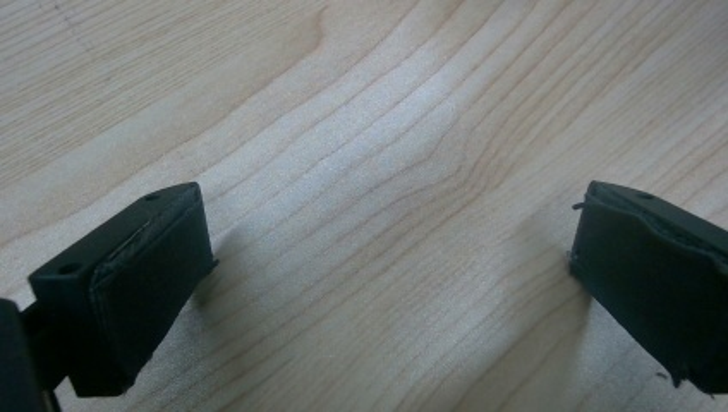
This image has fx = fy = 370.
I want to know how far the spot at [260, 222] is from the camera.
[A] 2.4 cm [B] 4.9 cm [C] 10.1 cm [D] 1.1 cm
[C] 10.1 cm
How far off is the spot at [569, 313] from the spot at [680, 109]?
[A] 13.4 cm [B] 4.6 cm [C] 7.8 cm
[C] 7.8 cm
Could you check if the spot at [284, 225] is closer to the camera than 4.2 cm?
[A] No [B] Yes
[A] No
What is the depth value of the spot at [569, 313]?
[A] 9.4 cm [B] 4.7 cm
[A] 9.4 cm
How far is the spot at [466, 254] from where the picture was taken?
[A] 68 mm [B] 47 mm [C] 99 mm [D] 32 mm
[C] 99 mm
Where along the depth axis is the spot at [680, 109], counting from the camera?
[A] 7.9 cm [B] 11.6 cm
[B] 11.6 cm
